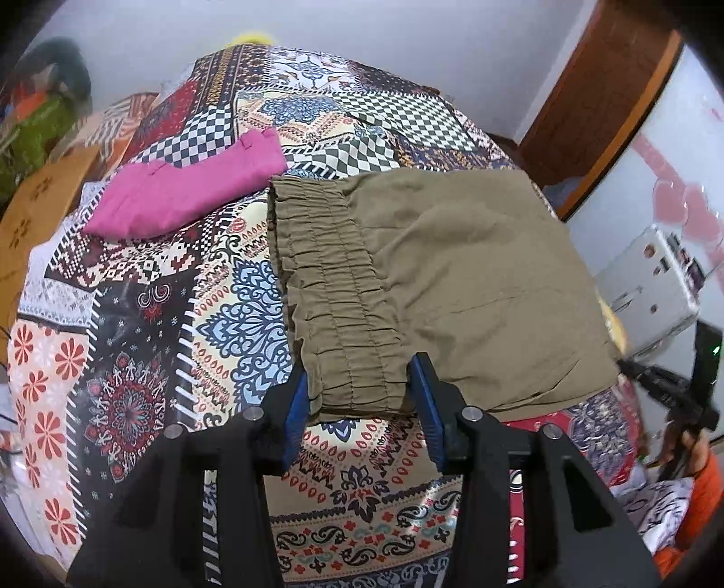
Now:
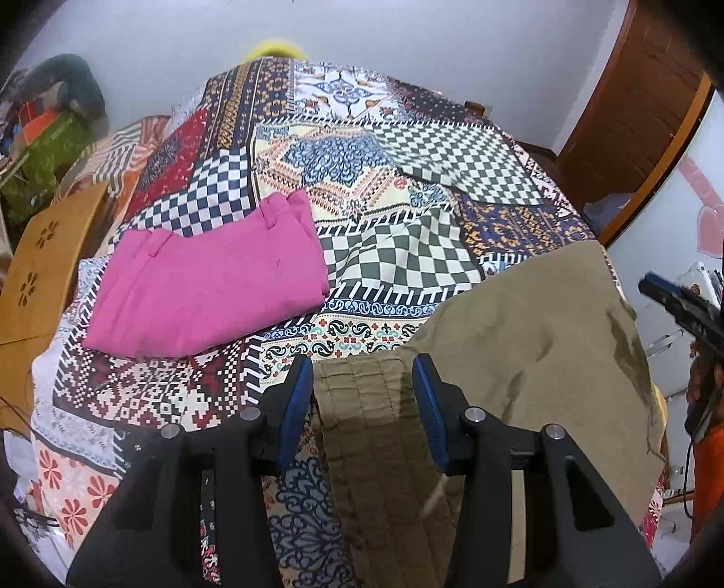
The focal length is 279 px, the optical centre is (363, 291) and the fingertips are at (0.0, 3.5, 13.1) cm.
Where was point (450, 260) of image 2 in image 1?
[383, 165]
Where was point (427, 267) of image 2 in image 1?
[364, 166]
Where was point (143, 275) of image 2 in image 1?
[139, 187]
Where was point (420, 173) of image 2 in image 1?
[364, 117]
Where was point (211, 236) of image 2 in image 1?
[197, 164]
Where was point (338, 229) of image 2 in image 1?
[298, 150]
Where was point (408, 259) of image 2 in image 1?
[348, 159]
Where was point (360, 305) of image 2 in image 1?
[310, 175]
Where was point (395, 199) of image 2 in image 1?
[343, 130]
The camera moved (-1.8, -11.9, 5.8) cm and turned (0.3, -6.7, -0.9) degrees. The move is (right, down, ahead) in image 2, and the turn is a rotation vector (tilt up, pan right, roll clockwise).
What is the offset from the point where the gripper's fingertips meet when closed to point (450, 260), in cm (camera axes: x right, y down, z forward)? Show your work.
Same point in image 1: (383, 165)
Lens distortion: too large to triangulate
Depth ≈ 24.7 cm
Right of the camera ≈ 8.0 cm
Down from the camera ≈ -2.9 cm
From the fingertips = (right, down, depth) - fingertips = (8.0, -2.9, 24.7) - (0.0, 3.5, 13.1) = (8.0, -6.4, 11.6) cm
Between the fingers? no
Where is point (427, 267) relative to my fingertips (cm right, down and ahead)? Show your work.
Same point in image 1: (364, 166)
Lens distortion: too large to triangulate
Depth ≈ 23.6 cm
Right of the camera ≈ 5.6 cm
Down from the camera ≈ -2.1 cm
From the fingertips = (right, down, depth) - fingertips = (5.6, -2.1, 23.6) - (0.0, 3.5, 13.1) = (5.6, -5.6, 10.5) cm
Between the fingers? no
